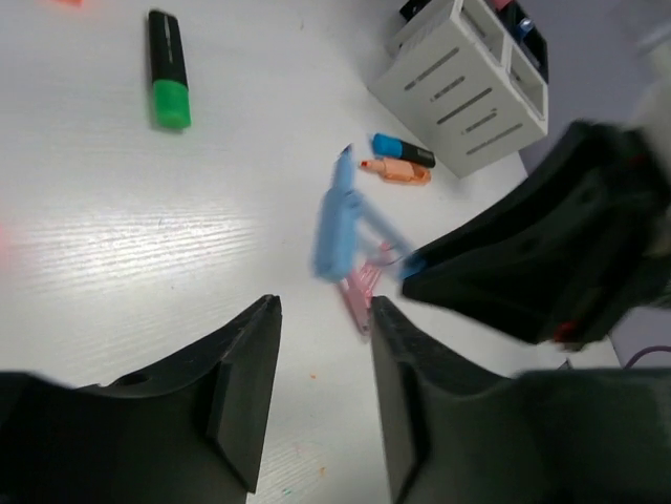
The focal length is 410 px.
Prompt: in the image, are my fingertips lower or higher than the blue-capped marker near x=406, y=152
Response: The fingertips are lower in the image.

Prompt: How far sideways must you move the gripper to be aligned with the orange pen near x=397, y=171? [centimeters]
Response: Just about 7.6 centimeters to the right.

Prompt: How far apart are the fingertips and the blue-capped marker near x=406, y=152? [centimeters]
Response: Looks like 37.8 centimeters.

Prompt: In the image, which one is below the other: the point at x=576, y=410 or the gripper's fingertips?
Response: In the image, the point at x=576, y=410 is below the gripper's fingertips.

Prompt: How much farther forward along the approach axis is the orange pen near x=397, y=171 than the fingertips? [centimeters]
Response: Around 29.4 centimeters to go.

